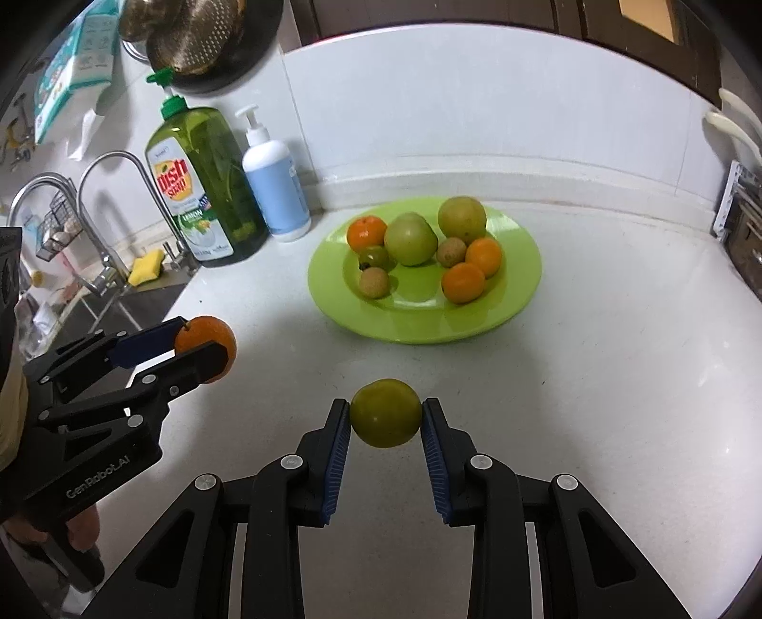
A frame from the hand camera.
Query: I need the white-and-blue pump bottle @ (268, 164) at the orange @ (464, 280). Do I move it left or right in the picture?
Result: right
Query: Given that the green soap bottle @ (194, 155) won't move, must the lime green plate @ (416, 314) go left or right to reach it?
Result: left
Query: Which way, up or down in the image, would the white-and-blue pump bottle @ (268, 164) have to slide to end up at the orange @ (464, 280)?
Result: down
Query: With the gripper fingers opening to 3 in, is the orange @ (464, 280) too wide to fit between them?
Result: no
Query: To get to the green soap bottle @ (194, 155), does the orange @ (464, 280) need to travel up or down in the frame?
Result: up
